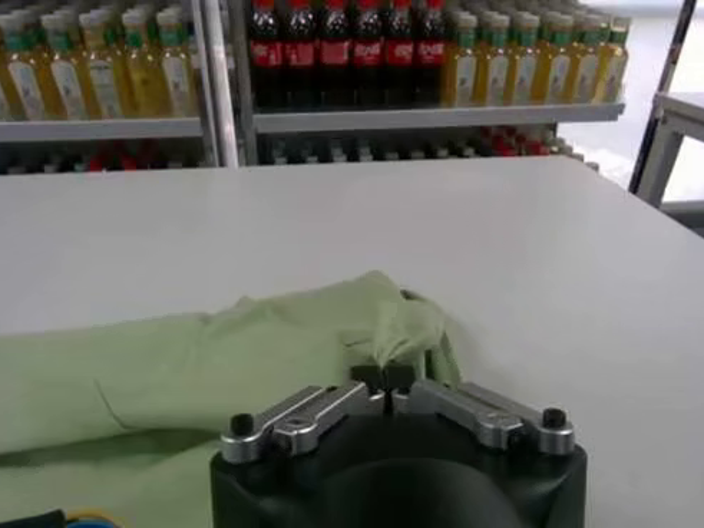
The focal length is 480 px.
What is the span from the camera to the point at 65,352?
27.7cm

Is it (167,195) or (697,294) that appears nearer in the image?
(697,294)

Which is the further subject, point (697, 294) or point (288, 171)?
point (288, 171)

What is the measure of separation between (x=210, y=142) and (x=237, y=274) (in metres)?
0.653

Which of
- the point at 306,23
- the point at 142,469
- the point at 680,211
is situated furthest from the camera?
the point at 680,211

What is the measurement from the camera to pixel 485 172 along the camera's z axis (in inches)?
21.83

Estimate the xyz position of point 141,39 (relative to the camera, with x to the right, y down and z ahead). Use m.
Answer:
(-0.424, -0.452, 0.974)

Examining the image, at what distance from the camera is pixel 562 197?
0.493 metres

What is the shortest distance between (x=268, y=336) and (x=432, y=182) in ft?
1.035

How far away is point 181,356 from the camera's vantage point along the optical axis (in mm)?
269

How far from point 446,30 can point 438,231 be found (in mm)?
819

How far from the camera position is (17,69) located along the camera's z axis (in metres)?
0.965

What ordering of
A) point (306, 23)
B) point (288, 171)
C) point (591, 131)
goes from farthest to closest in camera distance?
point (591, 131) → point (306, 23) → point (288, 171)

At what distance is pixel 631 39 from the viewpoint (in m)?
1.612

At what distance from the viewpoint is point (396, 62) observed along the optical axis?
1.038 metres

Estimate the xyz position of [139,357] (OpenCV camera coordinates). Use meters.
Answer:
(-0.119, 0.053, 0.271)

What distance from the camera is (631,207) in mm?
468

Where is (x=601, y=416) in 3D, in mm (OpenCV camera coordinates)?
(134, 82, 247)

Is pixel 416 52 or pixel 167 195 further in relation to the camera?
pixel 416 52

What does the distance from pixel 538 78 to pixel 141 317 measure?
106.6 cm

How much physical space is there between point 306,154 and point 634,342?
1.073 meters

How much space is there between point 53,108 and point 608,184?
106.0 centimetres

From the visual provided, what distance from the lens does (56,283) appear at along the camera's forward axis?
1.178 ft
